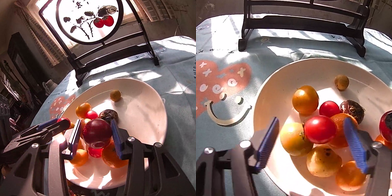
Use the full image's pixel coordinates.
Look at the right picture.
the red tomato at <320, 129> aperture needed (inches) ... 1.3
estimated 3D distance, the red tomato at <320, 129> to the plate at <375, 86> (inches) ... 7.2
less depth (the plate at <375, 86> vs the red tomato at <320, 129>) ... red tomato
